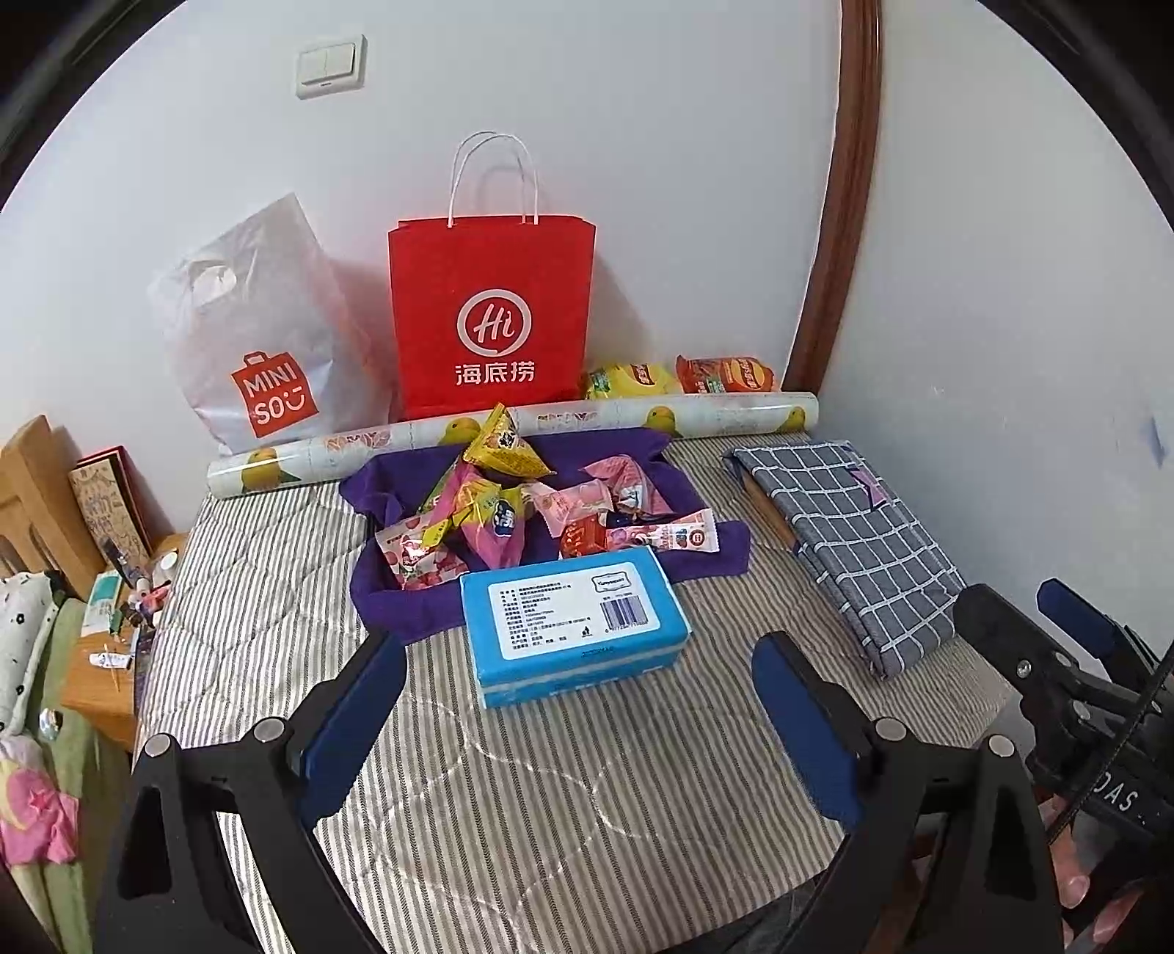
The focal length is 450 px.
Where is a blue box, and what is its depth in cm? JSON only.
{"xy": [576, 624], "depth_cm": 31.0}
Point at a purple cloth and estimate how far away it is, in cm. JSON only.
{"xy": [411, 609], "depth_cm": 33.5}
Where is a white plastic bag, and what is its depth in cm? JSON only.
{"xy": [264, 345], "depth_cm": 36.8}
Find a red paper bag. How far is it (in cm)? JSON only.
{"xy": [491, 323], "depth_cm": 47.4}
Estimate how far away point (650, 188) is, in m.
0.52
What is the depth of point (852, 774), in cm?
5.9
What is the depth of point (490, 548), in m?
0.37
